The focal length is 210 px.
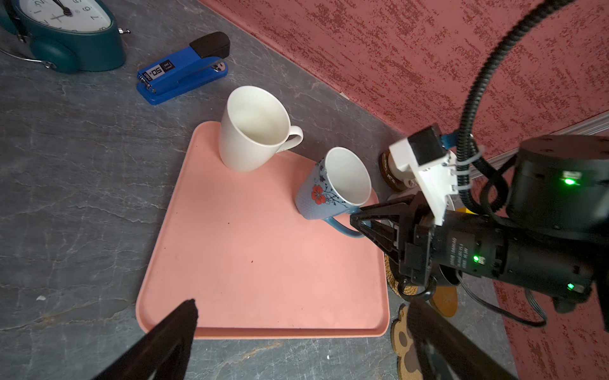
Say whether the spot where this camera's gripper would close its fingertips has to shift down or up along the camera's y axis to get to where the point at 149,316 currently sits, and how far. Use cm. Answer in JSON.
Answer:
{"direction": "down", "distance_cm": 7.6}

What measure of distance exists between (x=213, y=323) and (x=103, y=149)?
23.6 centimetres

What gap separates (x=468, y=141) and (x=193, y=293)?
12.26 inches

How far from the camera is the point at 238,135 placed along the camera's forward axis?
0.245 metres

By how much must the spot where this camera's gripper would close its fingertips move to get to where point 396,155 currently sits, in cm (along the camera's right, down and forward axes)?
(9.5, -8.2, 12.2)

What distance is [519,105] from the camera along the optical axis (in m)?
0.585

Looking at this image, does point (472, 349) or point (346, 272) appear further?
point (346, 272)

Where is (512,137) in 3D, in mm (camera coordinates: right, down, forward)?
(673, -153, 687)

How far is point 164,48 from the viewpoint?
0.345 meters

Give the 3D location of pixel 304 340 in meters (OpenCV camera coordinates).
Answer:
(0.004, 0.204, 0.306)

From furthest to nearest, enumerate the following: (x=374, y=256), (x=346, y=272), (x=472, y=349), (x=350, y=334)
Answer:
(x=374, y=256) > (x=346, y=272) > (x=350, y=334) > (x=472, y=349)

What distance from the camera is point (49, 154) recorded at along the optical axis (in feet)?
0.760

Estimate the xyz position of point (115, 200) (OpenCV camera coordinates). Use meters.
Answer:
(-0.216, 0.013, 0.247)

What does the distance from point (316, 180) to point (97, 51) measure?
30.7cm

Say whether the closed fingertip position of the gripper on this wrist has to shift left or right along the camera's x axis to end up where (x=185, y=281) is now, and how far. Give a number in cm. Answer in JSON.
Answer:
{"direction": "left", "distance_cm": 13.8}

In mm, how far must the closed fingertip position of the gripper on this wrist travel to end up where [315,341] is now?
272

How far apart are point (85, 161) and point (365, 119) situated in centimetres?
56.4

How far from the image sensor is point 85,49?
25.1 centimetres

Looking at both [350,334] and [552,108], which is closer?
[350,334]

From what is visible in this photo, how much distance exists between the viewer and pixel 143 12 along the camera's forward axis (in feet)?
1.135

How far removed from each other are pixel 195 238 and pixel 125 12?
13.65 inches

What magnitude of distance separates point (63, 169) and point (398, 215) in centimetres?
37.3

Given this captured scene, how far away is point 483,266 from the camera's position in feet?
0.656

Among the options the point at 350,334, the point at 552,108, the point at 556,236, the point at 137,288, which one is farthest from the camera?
the point at 552,108

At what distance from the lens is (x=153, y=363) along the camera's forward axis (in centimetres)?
6.9

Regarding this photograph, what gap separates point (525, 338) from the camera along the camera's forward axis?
0.614 metres
